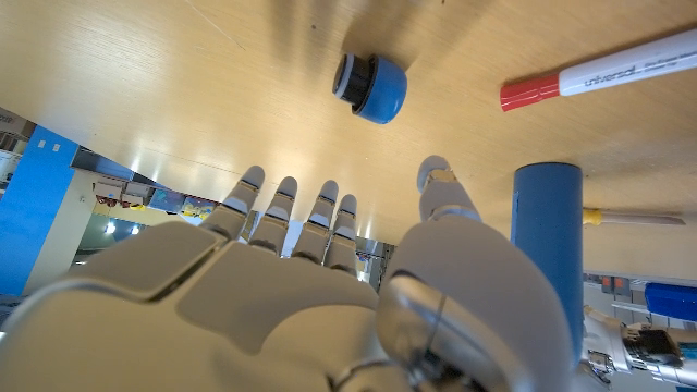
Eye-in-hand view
the spot at pixel (534, 245) z distance from camera: 265 mm.
pen in view: Yes.
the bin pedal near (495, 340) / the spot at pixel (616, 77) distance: Not visible.
